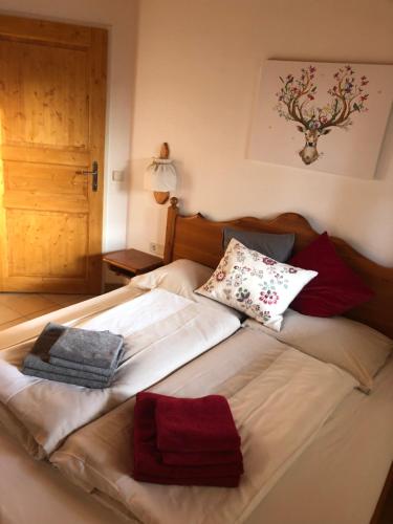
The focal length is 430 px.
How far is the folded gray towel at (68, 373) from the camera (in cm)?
158.4
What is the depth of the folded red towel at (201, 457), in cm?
125.7
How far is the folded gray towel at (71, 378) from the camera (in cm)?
157.9
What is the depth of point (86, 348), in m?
1.675
